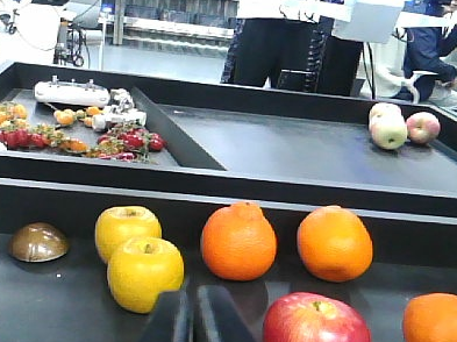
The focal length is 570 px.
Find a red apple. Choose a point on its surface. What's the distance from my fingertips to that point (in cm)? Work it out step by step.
Where the fingertips would meet: at (197, 327), depth ~ 12.0 cm
Red apple: at (423, 127), depth ~ 143.7 cm
Forward = object depth - fingertip depth = 143.7 - 12.0 = 131.7 cm
Right of the fingertips ~ 56.5 cm
Down from the fingertips ~ -17.0 cm
Straight-line distance = sqrt(forward**2 + right**2 + down**2) = sqrt(131.7**2 + 56.5**2 + (-17.0)**2) = 144.3 cm
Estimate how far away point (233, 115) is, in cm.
152.1
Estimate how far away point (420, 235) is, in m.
0.809
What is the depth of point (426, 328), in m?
0.576
